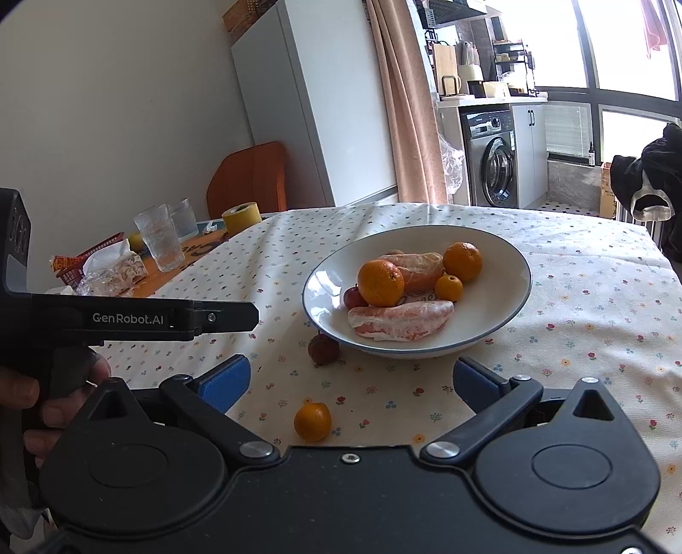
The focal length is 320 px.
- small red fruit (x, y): (351, 297)
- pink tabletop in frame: False
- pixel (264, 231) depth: 58.9 centimeters
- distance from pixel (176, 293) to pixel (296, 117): 85.9 centimeters
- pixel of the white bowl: (332, 307)
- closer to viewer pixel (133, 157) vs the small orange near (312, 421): The small orange near (312, 421)
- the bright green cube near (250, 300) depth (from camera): Not in this picture
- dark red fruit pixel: (322, 348)
